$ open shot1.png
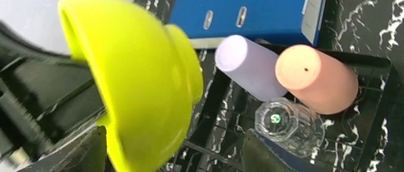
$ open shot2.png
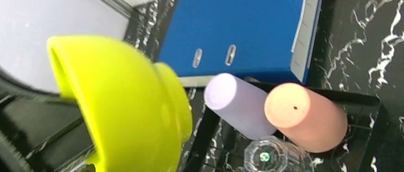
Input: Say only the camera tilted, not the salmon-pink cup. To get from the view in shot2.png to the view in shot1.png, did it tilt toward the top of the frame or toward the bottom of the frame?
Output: Toward the bottom of the frame
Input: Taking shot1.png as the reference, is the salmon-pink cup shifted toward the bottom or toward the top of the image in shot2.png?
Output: Toward the bottom
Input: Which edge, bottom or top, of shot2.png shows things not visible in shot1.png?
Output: Top
